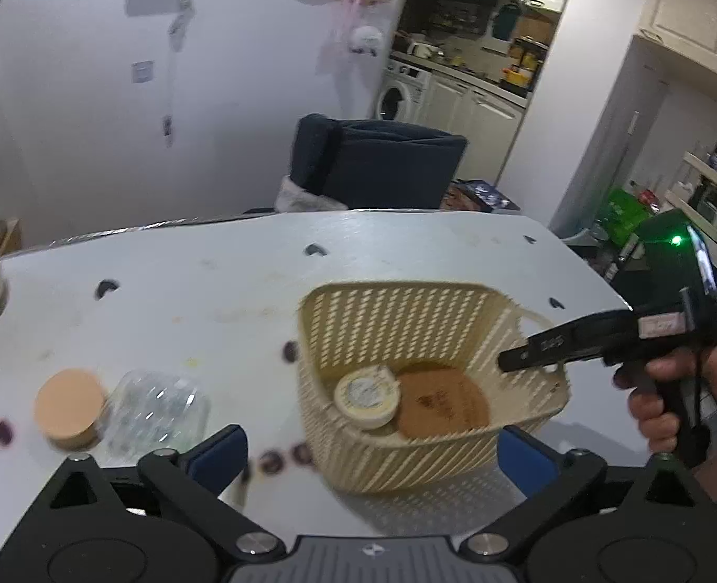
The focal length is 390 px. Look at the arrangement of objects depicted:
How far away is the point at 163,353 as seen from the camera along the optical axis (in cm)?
31.7

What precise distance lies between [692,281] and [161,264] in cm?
47.9

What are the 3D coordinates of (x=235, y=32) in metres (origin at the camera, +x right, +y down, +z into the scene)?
(-0.311, -0.664, 0.797)

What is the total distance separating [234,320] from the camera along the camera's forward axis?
0.368 m

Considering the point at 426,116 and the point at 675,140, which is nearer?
the point at 675,140

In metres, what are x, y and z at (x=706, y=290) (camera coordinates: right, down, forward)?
(0.186, -0.008, 0.148)

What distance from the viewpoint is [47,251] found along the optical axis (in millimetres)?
385

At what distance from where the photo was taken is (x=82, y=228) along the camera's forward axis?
3.015 feet

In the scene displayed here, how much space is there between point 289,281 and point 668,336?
1.199 ft

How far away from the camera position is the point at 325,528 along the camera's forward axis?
23.2 centimetres

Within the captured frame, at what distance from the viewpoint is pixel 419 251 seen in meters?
0.543

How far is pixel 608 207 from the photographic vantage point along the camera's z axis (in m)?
1.687

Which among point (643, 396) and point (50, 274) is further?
point (50, 274)

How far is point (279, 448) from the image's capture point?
0.275 metres

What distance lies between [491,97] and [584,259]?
103.4 centimetres

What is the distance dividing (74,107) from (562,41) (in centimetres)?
196.9

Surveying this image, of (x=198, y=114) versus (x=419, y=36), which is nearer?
(x=198, y=114)

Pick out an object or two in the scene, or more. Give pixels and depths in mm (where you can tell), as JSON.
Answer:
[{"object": "cork coaster", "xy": [441, 401], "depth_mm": 332}, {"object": "cork lid", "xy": [66, 413], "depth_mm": 228}, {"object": "round tape measure", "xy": [368, 395], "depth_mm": 301}, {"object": "white table", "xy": [190, 290], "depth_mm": 387}, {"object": "woven basket", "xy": [426, 459], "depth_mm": 214}, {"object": "glass jar", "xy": [155, 416]}]
